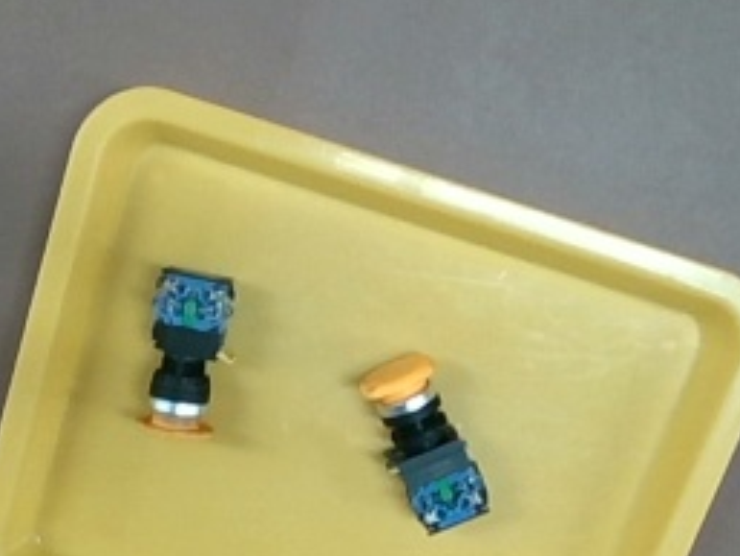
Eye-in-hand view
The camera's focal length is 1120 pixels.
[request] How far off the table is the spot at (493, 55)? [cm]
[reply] Roughly 0.0 centimetres.
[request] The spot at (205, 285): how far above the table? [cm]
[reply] Roughly 2.8 centimetres.
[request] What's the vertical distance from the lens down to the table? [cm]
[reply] Roughly 54.1 centimetres.
